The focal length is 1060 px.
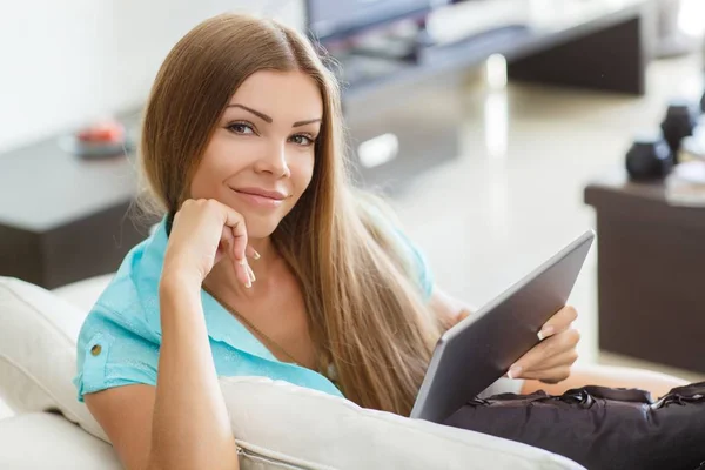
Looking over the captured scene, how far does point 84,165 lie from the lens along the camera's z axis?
304 centimetres

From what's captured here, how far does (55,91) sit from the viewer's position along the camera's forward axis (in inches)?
132

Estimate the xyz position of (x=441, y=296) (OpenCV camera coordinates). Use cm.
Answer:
(14, 10, 170)

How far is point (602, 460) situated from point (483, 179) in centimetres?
304

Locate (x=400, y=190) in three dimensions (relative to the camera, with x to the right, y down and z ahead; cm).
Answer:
(18, -17, 396)

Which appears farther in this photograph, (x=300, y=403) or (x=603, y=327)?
(x=603, y=327)

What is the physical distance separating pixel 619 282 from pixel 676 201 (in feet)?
0.93

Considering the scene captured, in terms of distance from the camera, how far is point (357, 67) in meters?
3.87

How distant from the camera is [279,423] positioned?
103 centimetres

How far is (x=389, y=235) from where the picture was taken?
164 centimetres

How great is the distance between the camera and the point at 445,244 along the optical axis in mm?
3514

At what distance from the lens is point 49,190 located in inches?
113

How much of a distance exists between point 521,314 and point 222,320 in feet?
1.27

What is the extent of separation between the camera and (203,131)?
1.32 metres

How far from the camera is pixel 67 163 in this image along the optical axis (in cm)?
306

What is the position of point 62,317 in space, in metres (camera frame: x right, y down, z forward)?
(-0.40, 0.11, 1.45)

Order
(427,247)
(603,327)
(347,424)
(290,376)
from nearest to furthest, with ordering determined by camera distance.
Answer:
(347,424)
(290,376)
(603,327)
(427,247)

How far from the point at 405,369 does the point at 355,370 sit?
3.2 inches

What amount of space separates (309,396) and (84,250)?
1795mm

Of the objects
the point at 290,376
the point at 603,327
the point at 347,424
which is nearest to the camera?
the point at 347,424

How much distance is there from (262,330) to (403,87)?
250cm

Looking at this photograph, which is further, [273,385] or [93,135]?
[93,135]

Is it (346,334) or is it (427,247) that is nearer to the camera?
(346,334)
